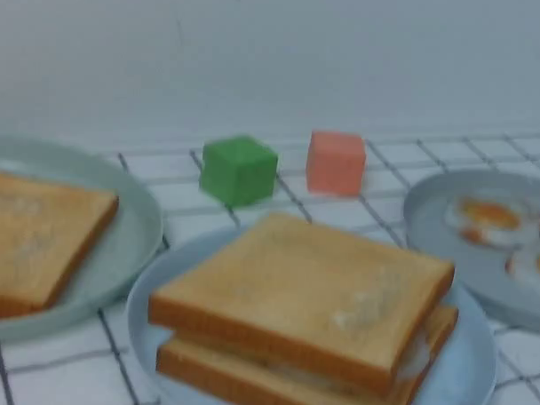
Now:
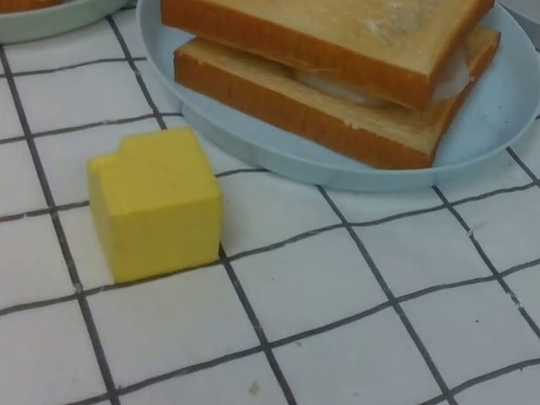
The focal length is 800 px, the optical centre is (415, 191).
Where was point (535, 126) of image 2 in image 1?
[493, 398]
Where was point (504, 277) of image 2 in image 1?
out of view
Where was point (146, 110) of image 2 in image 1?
[128, 402]
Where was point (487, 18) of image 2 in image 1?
[445, 297]
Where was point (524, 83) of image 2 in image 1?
[481, 357]
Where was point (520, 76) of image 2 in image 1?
[477, 350]
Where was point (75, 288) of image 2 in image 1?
out of view
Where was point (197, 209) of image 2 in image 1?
out of view
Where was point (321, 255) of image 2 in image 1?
out of view
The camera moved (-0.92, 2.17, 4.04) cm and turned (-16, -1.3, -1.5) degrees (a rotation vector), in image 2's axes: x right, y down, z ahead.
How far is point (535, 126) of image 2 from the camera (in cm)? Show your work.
In image 1: (493, 398)
Lens distortion: small
With the camera's turn undone = (493, 398) rotated by (16, 1.3, 1.5) degrees = (506, 173)
Shift in y = 173 − 126 = 47 px
Pixels from centre = 173 − 191 = -18 px
Depth = (focal length × move down − pixels from centre × move ahead) ÷ shift = (800 × 2.17 − (-18) × 4.04) ÷ 47 = (1736 − (-72.72)) ÷ 47 = 1808.72 ÷ 47 = 38.5 cm
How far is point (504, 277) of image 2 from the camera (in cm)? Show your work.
In image 1: out of view, so can't triangulate
Depth ≈ 31.2 cm
